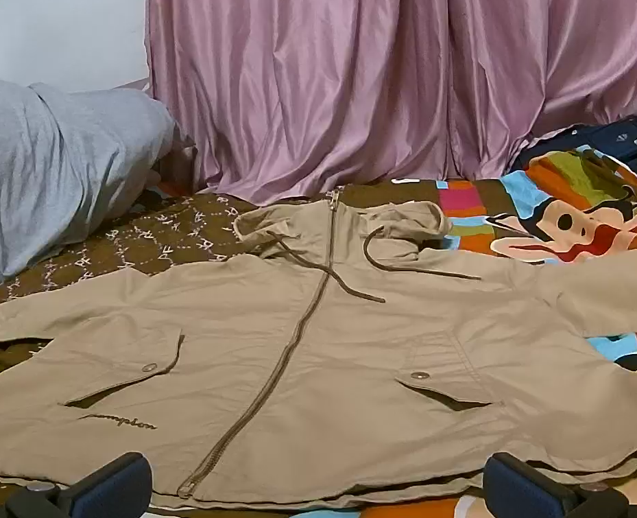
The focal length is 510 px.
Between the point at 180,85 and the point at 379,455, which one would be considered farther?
the point at 180,85

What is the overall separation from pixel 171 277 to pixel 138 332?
0.593 feet

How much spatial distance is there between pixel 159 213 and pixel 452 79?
891 mm

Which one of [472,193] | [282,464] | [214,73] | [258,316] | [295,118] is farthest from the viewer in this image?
[214,73]

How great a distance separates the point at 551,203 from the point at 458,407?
691 millimetres

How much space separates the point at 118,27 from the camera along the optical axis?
1578 mm

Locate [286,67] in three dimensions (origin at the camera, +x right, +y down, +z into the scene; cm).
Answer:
(-8.2, -50.1, 127.4)

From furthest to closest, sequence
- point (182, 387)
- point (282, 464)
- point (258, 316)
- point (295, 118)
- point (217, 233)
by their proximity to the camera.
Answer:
point (295, 118) > point (217, 233) > point (258, 316) > point (182, 387) > point (282, 464)

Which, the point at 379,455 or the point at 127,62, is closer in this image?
the point at 379,455

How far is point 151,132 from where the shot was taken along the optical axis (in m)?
1.224

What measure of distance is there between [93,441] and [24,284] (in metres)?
0.634

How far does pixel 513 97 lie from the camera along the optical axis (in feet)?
4.597

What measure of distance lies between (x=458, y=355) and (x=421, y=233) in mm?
345

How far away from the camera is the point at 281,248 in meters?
0.752

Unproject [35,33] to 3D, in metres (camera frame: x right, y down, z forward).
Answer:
(-1.081, -0.917, 1.642)

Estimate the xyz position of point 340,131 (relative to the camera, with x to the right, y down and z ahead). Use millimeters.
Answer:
(56, -332, 1307)

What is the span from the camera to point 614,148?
119.5 centimetres

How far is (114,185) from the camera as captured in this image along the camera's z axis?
1093 millimetres

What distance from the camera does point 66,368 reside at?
469mm

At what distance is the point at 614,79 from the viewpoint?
51.87 inches

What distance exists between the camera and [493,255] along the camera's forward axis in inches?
27.12

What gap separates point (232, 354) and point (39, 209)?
2.355 ft

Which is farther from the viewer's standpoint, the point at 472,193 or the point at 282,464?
the point at 472,193
